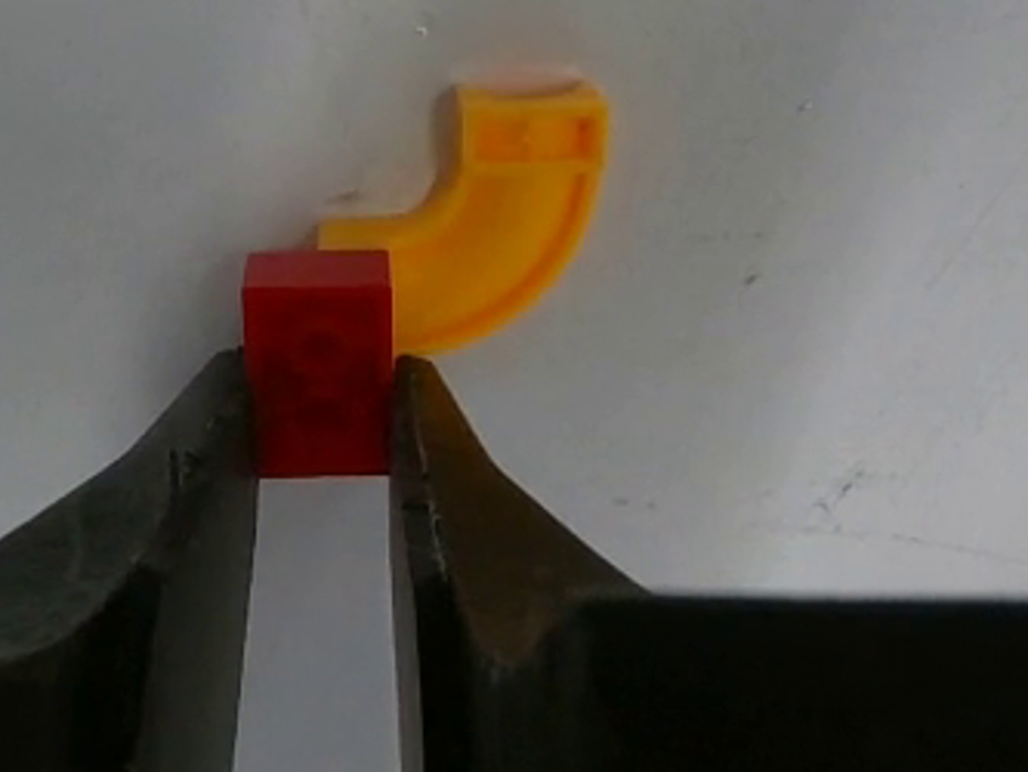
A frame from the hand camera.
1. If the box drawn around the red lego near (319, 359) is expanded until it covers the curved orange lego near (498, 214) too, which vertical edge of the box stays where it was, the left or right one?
Left
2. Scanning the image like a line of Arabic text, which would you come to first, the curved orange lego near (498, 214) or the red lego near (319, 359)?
The curved orange lego
